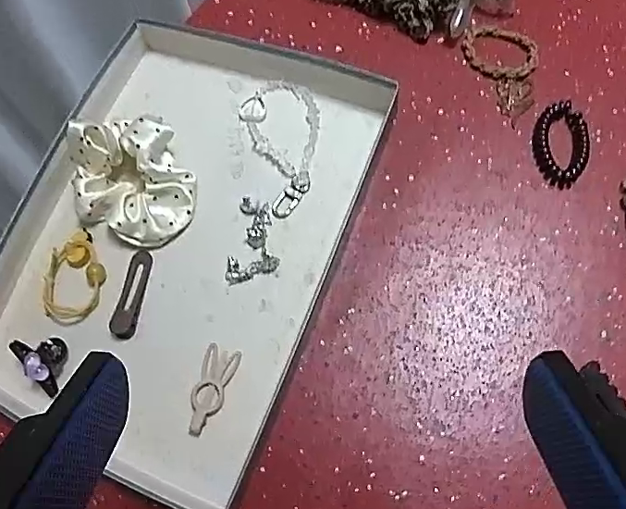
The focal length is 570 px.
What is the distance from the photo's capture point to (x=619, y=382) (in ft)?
1.034

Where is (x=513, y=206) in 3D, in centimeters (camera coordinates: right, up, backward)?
(13.2, 3.0, -35.9)

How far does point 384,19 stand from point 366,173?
0.156 metres

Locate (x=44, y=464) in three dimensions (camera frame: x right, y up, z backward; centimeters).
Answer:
(-4.4, -3.5, -8.2)

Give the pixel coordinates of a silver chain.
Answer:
[276, 152]

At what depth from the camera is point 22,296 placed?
1.181ft

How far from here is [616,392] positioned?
1.011ft

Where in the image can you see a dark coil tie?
(560, 143)

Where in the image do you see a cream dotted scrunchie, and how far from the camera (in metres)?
[134,179], 0.366 metres

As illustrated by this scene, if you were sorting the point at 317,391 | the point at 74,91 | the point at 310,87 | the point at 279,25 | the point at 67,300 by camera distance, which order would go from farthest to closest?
the point at 74,91, the point at 279,25, the point at 310,87, the point at 67,300, the point at 317,391

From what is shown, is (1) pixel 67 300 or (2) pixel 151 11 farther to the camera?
(2) pixel 151 11

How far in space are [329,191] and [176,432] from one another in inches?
7.11

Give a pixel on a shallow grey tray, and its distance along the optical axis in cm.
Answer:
(342,213), 36.3 cm

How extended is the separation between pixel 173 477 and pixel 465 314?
0.663 feet

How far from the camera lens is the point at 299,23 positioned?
1.382 ft

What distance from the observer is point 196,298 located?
0.350m

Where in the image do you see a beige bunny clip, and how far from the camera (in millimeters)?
[207, 386], 332 millimeters

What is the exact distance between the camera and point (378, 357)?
334 mm

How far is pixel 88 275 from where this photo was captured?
35.1cm

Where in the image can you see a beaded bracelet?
[499,55]

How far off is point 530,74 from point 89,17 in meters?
0.491

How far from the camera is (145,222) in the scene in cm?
34.9

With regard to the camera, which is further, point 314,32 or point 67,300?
point 314,32
